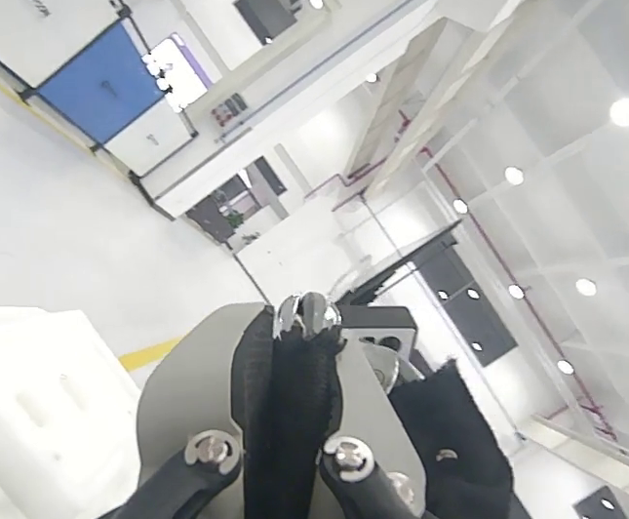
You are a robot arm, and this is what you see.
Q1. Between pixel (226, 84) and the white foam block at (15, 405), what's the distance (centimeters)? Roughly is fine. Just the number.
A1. 507

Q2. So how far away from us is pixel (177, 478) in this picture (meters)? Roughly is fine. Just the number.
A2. 0.08

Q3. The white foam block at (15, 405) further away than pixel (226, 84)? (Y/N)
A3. N

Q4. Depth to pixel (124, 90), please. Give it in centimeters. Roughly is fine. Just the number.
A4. 424

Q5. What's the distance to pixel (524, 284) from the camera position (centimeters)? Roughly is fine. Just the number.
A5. 667

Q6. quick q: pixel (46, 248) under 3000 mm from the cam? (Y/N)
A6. Y

